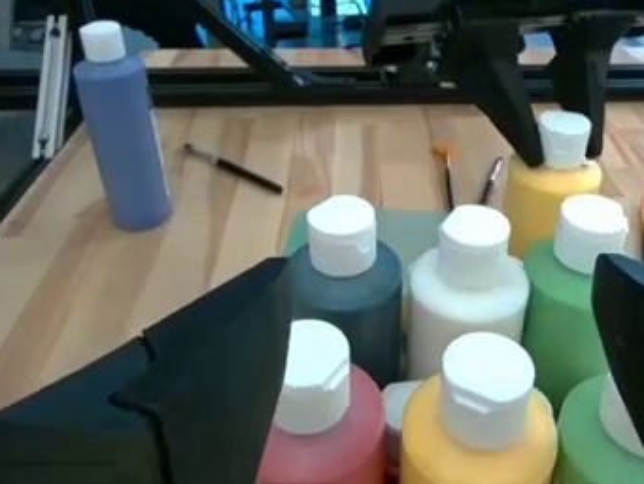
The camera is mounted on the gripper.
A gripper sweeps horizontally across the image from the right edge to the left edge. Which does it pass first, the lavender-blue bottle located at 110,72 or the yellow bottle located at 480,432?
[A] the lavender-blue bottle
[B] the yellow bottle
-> [B] the yellow bottle
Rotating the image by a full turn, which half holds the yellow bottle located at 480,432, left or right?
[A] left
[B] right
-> [B] right
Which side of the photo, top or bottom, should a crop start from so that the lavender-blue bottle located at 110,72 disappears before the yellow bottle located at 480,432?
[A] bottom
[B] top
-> [B] top
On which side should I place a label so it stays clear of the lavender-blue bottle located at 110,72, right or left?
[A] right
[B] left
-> [A] right
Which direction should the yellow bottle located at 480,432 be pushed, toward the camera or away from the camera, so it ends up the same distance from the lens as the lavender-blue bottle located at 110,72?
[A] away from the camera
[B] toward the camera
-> [A] away from the camera
